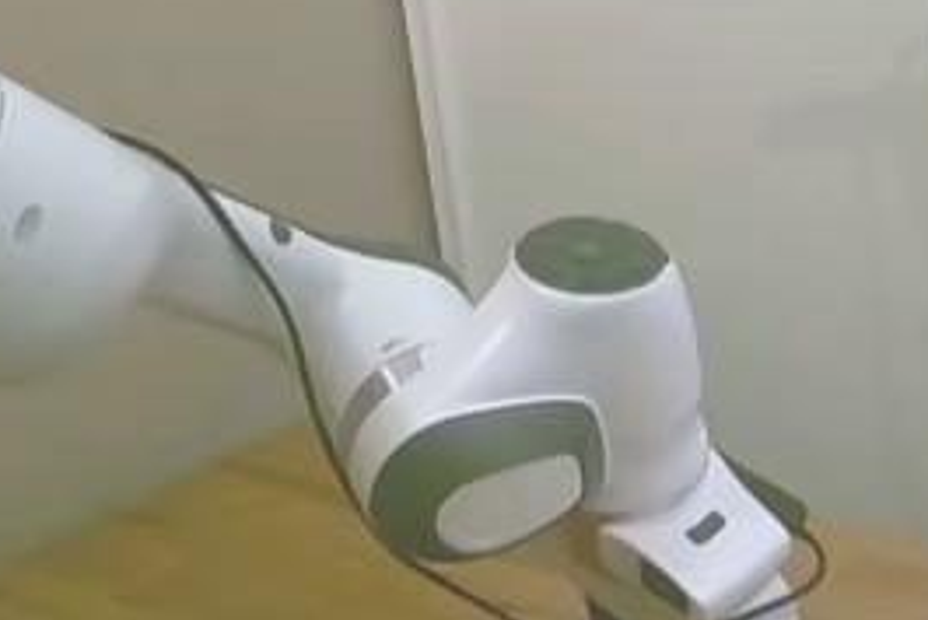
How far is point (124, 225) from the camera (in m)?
0.490
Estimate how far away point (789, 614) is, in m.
0.678
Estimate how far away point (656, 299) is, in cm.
61.1
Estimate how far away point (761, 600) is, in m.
0.672
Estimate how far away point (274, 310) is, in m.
0.660
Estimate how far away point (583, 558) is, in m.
0.698
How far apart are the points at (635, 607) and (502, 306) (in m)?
0.219
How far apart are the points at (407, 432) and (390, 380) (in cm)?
3.4
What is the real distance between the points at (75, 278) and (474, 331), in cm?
19.4
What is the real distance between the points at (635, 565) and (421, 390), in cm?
14.9
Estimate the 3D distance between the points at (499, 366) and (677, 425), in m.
0.099
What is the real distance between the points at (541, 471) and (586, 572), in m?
0.186
